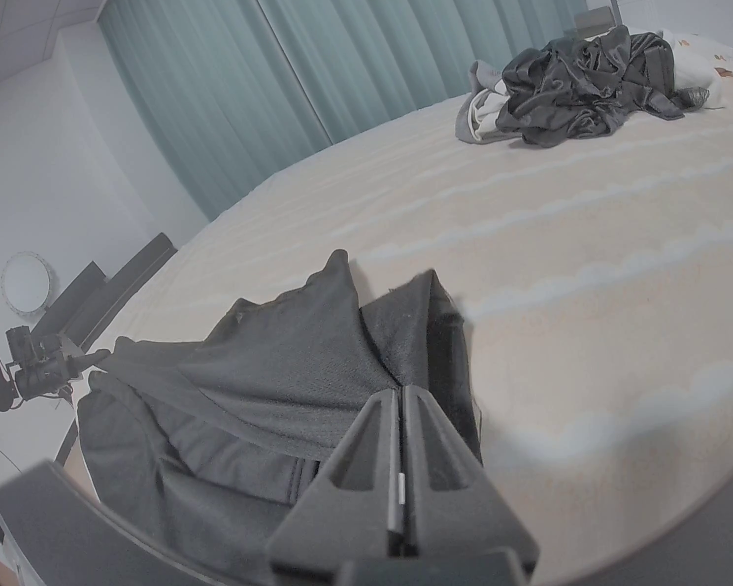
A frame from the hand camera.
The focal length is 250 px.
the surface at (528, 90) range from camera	0.21 m
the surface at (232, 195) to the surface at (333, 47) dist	1.52 m
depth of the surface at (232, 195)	2.06 m
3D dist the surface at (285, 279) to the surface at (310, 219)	0.15 m
